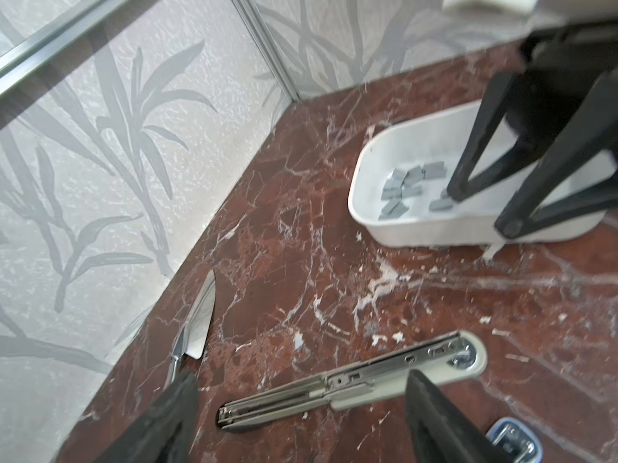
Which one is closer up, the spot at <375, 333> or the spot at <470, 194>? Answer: The spot at <470, 194>.
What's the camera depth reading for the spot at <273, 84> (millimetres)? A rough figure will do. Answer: 803 millimeters.
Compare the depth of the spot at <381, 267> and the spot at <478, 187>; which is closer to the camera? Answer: The spot at <478, 187>.
